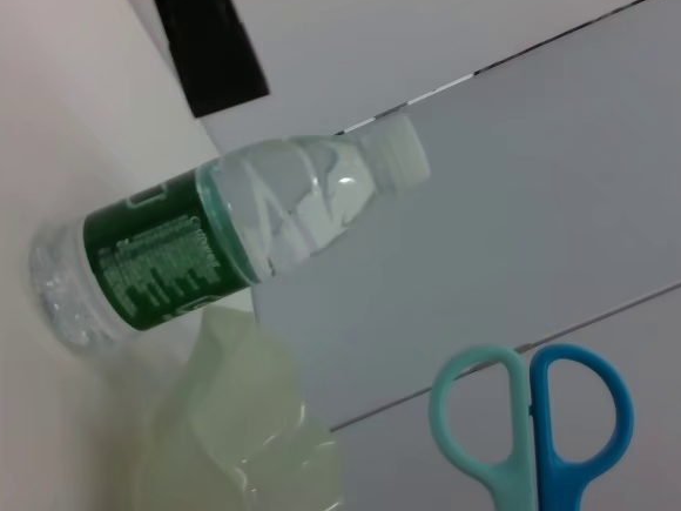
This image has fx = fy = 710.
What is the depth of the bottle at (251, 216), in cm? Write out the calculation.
Actual span: about 17.6 cm
Opposite edges: (43, 303), (420, 146)
Span in the image = sqrt((420 - 43)^2 + (303 - 146)^2) = 408 px
Distance = focal length * actual span / span in the image = 710 * 17.6 / 408 = 30.6 cm
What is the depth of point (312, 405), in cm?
55.8
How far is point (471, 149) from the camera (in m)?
0.72
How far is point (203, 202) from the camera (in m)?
0.30
